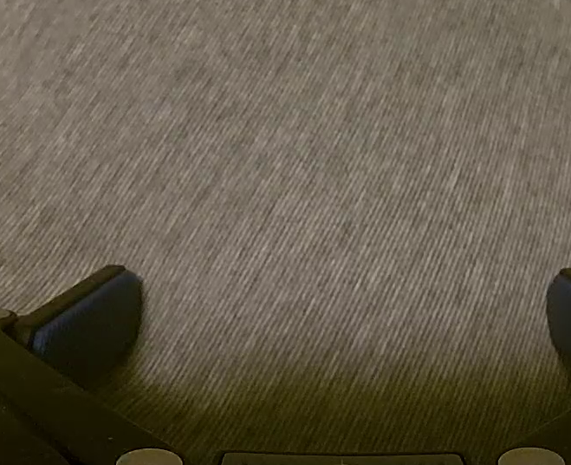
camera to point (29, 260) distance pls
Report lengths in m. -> Looks like 0.16 m.
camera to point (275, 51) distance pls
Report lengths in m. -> Looks like 0.18 m.
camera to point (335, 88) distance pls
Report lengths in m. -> Looks like 0.17 m.
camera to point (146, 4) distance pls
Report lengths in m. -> Looks like 0.18 m.
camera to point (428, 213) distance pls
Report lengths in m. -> Looks like 0.16 m.
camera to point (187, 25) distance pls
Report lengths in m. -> Looks like 0.18 m.
